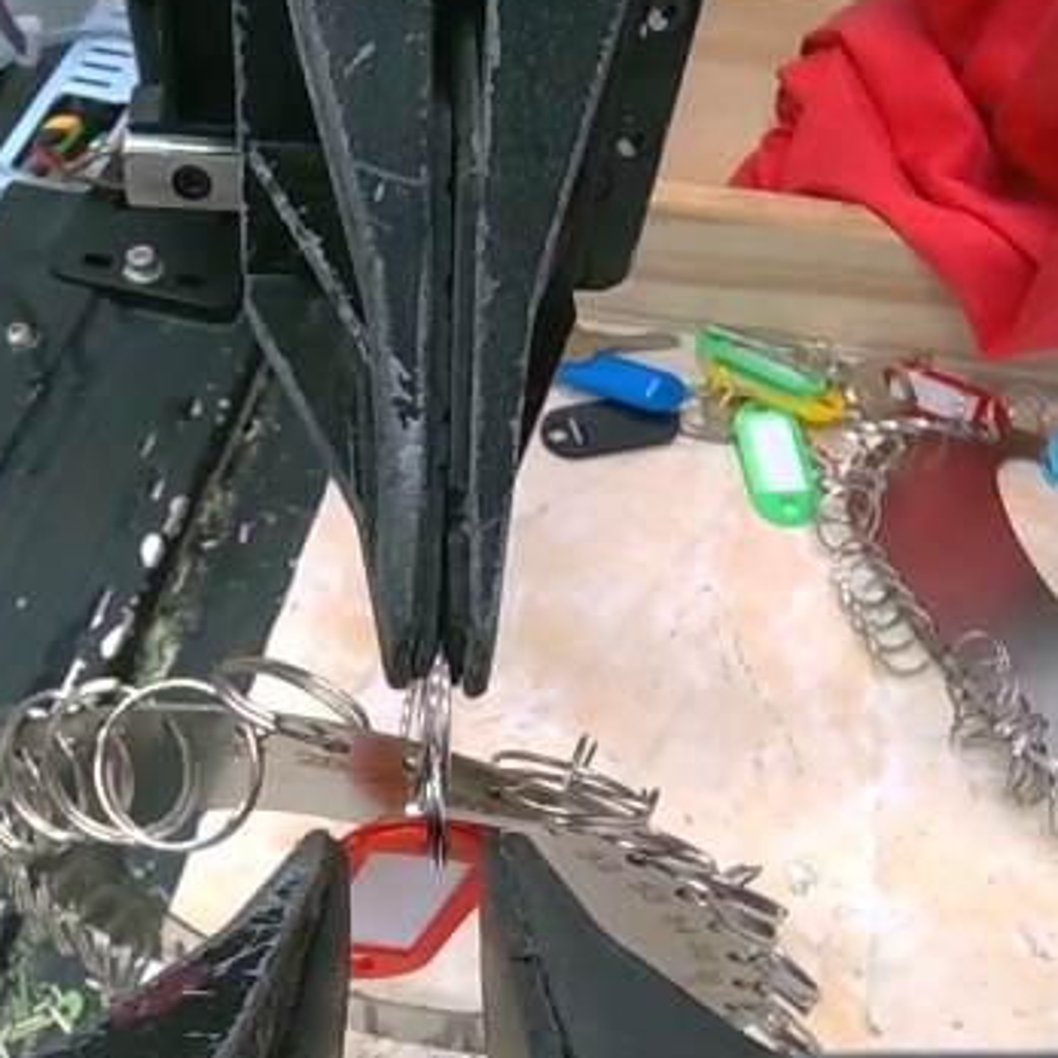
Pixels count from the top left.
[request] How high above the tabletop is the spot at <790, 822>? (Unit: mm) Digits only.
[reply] 0
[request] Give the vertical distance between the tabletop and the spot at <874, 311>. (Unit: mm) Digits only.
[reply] 19
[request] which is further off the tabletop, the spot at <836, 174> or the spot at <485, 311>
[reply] spot at <485, 311>
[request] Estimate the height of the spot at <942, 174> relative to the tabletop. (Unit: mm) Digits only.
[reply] 51
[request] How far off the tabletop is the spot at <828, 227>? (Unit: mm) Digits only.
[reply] 47
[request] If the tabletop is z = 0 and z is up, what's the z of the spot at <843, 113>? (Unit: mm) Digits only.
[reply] 48
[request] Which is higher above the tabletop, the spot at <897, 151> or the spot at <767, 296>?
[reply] spot at <897, 151>
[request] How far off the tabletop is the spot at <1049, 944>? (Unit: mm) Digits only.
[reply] 0
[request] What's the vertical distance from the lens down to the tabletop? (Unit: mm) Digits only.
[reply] 304
